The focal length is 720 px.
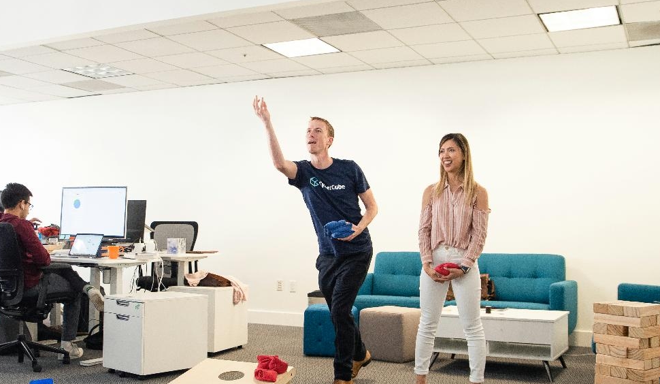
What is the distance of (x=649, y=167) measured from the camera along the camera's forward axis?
6875 millimetres

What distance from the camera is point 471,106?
7.50 m

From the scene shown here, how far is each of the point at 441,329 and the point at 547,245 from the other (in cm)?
202

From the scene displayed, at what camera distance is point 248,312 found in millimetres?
8268

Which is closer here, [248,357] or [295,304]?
[248,357]

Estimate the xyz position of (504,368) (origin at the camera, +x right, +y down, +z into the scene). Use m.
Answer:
(1.31, 1.33, 5.46)

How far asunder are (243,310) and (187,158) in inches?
129

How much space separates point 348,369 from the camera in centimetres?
428

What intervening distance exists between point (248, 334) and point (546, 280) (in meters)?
2.87

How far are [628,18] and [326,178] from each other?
3321 mm

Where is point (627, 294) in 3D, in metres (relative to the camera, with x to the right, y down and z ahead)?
(2.40, 0.83, 5.98)

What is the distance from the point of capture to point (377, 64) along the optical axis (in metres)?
7.65

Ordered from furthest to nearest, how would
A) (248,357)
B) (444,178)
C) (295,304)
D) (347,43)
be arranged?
(295,304)
(347,43)
(248,357)
(444,178)

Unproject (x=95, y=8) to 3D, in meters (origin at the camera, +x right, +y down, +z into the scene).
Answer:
(-2.02, -1.58, 6.06)

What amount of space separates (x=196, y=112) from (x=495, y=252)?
13.1 ft

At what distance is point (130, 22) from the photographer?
591cm

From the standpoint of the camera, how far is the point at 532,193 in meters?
7.26

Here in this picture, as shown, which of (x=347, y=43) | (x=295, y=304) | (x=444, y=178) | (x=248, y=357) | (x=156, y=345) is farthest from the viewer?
(x=295, y=304)

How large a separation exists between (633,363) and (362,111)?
4692 mm

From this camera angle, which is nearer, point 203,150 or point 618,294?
point 618,294

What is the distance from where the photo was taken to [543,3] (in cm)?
556

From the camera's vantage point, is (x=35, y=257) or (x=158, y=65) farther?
(x=158, y=65)

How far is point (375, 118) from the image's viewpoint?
26.0 feet
